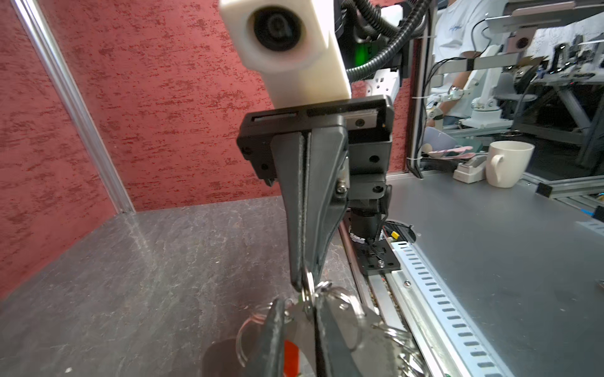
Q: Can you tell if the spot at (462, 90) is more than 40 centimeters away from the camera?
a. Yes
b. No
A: a
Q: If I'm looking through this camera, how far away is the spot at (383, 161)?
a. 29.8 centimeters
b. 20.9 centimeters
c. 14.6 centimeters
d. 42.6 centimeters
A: c
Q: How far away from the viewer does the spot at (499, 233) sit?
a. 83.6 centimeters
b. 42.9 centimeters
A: b
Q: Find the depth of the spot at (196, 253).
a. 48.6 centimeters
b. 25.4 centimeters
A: a
